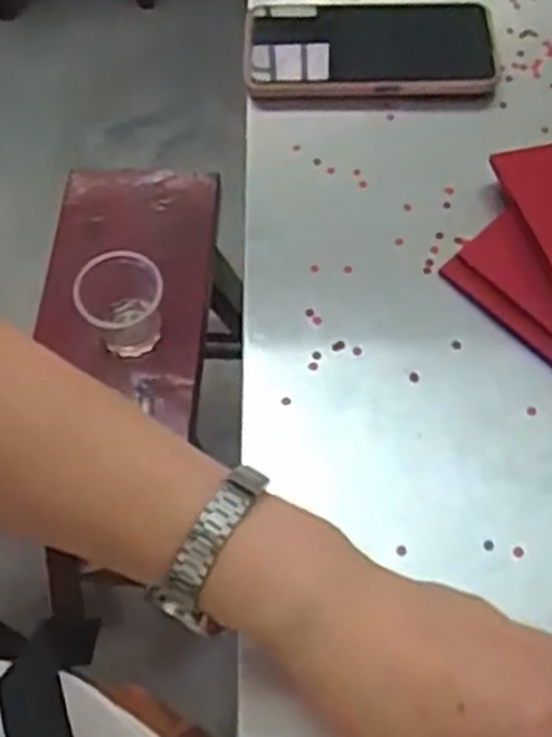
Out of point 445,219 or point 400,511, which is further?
point 445,219

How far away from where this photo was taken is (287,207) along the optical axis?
0.518 metres

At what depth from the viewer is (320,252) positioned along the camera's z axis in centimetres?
50.2

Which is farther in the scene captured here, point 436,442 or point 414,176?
point 414,176

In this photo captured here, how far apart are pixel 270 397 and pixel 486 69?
0.271 meters

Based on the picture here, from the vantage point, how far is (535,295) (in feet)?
1.574

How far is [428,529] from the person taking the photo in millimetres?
434

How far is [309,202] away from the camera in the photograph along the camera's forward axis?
0.520 meters

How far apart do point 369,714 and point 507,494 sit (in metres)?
0.178

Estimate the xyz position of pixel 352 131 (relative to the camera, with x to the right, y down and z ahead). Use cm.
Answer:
(4.9, -15.1, 54.2)

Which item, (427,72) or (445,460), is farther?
(427,72)

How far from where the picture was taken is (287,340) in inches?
18.93

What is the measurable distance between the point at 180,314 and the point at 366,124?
0.307 metres

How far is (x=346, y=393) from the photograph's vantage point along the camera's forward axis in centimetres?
47.1

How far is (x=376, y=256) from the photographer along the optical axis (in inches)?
19.78

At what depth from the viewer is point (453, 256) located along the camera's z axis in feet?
1.634

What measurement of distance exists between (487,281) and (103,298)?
377 millimetres

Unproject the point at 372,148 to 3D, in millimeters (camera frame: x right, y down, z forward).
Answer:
(61, -137, 533)

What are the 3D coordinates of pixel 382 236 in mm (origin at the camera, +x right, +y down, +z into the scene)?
(63, -78, 506)

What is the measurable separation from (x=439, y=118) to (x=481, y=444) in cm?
22.2

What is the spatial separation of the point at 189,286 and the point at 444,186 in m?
0.340
